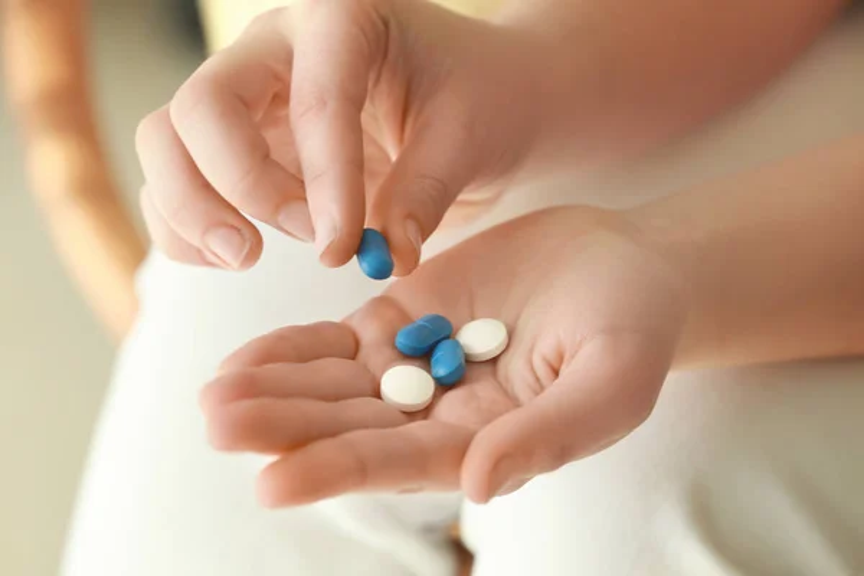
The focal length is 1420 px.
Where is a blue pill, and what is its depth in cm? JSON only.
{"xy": [424, 334], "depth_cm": 36.1}
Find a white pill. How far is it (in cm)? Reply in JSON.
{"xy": [408, 388], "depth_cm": 34.2}
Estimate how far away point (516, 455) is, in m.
0.296
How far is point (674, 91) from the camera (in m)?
0.447
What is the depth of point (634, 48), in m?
0.444
